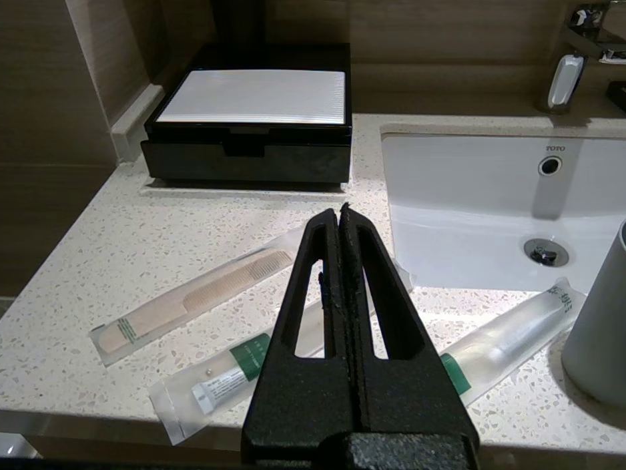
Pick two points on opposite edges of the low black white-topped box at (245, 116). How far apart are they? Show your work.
Physical size ≈ 20.9 cm
Endpoints: (150, 116), (350, 116)
Size in pixels = 350 - 150 = 200 px
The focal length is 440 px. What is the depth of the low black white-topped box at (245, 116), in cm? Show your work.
Depth = focal length × physical size / size in pixels = 440 × 20.9 / 200 = 46.0 cm
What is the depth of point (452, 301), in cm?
34.7
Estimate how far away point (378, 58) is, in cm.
64.5
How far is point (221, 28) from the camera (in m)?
0.571
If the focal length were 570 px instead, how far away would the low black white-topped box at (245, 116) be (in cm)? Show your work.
Depth = focal length × physical size / size in pixels = 570 × 20.9 / 200 = 59.6 cm
